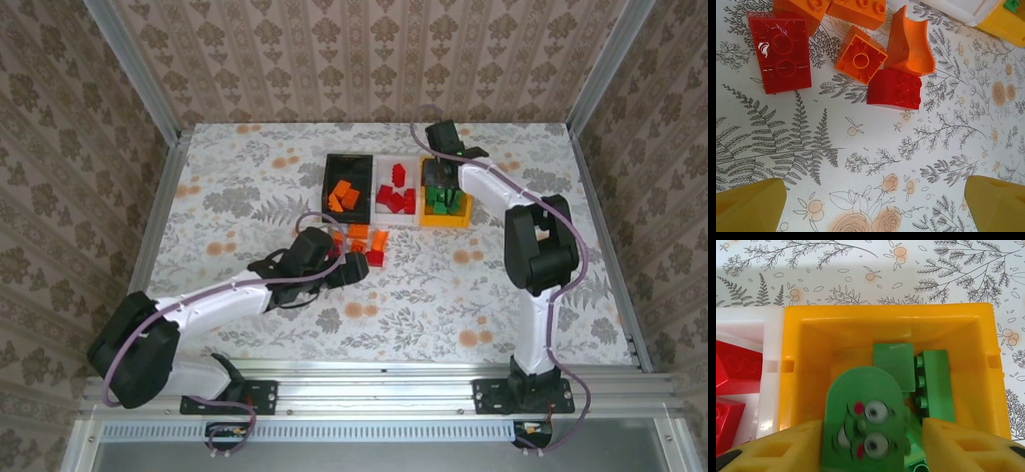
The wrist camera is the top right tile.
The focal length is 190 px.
1. Measure longest side of the flat red brick at (778, 53). Use centimeters.
about 4.7 cm
2. How much is the width of the flat red brick at (778, 53)? Use centimeters.
about 3.2 cm
3. Can you tell me whether the flat red brick at (778, 53) or the rounded red brick at (894, 89) is closer to the camera?
the flat red brick
4. Depth to the orange square at (861, 58), please. Use centimeters.
about 15.3 cm
